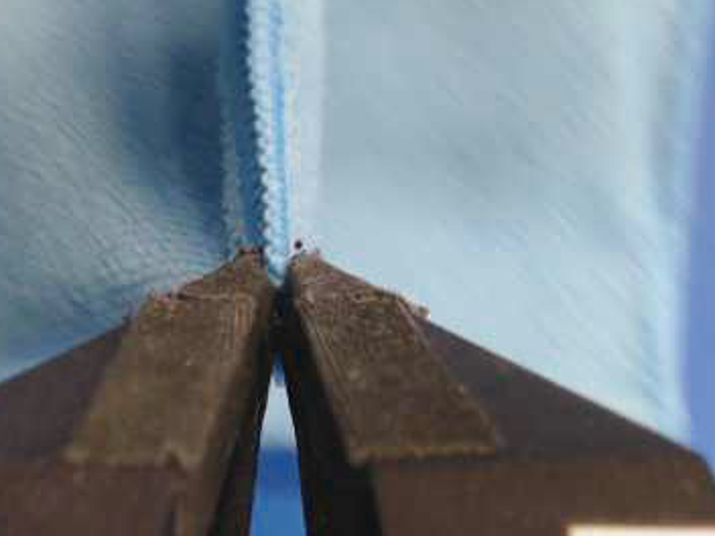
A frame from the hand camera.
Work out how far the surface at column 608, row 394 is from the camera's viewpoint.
23.6 cm from the camera.

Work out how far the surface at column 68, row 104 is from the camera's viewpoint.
25.3 cm from the camera.

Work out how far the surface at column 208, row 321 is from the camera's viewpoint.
11.7 cm from the camera.

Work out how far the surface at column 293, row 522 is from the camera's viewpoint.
24.3 cm from the camera.

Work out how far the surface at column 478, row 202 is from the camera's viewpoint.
25.2 cm from the camera.

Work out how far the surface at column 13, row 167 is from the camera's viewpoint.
25.0 cm from the camera.

